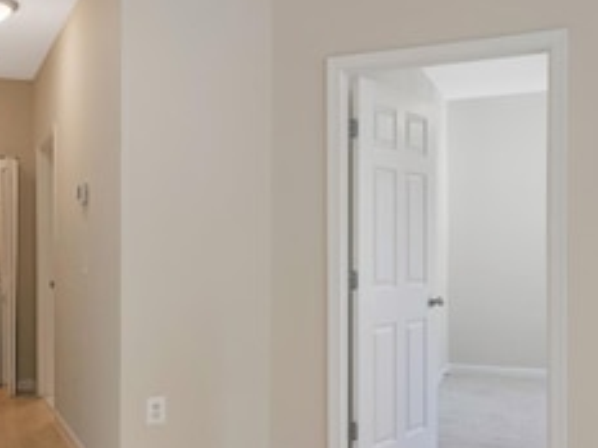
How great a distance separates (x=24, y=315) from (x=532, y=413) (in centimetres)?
388

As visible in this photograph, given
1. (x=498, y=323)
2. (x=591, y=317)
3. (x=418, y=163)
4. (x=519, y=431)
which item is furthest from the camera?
(x=498, y=323)

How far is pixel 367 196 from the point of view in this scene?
11.6ft

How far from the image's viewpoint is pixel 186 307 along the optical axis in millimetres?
3304

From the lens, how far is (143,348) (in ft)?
10.5

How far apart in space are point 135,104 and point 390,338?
5.35 ft

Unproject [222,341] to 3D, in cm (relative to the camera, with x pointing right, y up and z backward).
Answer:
(-36, -53, -337)

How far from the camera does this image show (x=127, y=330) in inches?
125

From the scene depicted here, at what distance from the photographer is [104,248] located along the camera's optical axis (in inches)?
136

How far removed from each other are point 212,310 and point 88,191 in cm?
99

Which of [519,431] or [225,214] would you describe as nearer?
[225,214]

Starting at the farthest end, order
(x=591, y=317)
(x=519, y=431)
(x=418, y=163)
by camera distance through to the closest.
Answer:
(x=519, y=431) > (x=418, y=163) > (x=591, y=317)

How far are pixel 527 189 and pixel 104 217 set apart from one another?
4911 mm

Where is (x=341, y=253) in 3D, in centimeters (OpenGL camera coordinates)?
(16, -14, -339)

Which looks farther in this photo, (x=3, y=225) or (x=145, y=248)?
(x=3, y=225)

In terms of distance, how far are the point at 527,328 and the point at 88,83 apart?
4964mm

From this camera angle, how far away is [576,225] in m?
3.13

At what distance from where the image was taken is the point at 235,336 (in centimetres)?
339

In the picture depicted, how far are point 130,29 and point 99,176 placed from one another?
0.74 meters

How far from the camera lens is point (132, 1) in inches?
127

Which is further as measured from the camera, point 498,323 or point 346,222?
point 498,323

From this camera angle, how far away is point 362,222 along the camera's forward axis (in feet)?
11.4

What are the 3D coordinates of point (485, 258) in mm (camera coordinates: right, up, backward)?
(1672, -341, -7459)
